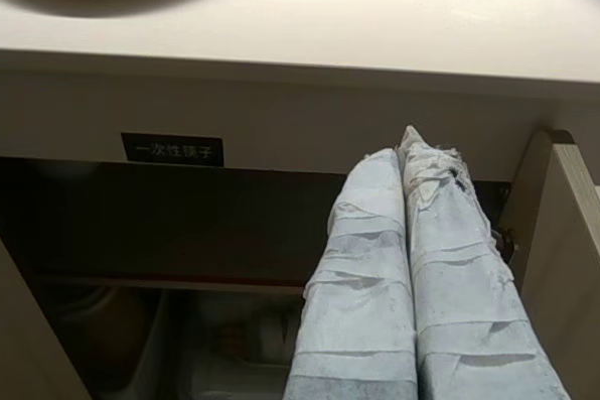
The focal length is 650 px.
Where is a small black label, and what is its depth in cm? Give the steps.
Pixel: (151, 149)
Edges: (125, 147), (223, 152)
Apparent size = √((223 − 125)² + (152 − 147)²) = 98 px
Actual size ≈ 6.6 cm
Depth = focal length × actual size ÷ apparent size = 650 × 6.6 ÷ 98 = 43.8 cm
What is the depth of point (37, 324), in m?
0.619
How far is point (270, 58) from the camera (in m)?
0.381
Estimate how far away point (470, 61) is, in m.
0.390
